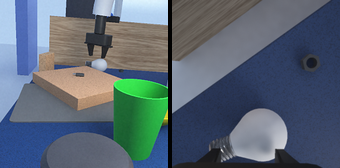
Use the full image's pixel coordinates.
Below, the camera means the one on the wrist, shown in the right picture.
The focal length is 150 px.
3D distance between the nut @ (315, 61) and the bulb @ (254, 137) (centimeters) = 12
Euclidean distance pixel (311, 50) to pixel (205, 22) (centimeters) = 50
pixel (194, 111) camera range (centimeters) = 20
